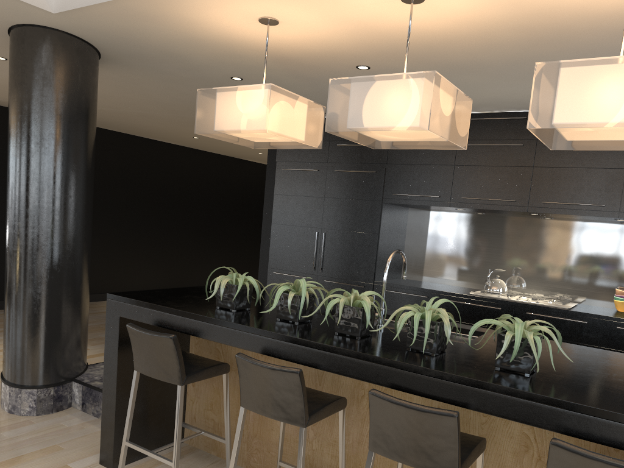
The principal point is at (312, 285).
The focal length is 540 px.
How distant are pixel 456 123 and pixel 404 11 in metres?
0.71

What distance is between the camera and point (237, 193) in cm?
1116

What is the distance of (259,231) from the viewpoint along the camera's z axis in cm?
1191

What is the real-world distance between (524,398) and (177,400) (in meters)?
1.74

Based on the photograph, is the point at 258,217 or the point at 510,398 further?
the point at 258,217

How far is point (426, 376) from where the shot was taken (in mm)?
2118

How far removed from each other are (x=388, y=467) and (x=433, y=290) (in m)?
2.73

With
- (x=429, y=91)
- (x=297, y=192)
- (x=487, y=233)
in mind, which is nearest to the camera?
(x=429, y=91)

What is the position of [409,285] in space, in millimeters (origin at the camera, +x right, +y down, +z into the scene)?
(998, -1, 5524)

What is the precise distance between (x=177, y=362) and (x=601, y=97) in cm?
224

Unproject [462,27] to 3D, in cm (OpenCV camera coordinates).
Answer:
(84, -143, 299)

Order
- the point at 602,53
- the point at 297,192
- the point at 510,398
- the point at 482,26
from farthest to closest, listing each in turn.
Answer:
the point at 297,192 > the point at 602,53 > the point at 482,26 > the point at 510,398

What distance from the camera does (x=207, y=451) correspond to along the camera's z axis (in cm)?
361

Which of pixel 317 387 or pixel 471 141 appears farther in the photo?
pixel 471 141

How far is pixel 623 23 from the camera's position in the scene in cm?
274

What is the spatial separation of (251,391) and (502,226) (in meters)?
3.98

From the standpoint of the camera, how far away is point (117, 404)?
321cm

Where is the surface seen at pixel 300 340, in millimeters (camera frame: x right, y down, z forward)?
(-54, 249, 2442)

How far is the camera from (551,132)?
2542 mm

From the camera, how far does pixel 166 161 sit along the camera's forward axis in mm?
9480

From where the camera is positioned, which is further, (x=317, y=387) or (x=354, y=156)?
(x=354, y=156)

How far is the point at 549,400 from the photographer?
1875mm

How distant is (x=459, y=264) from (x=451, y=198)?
956mm
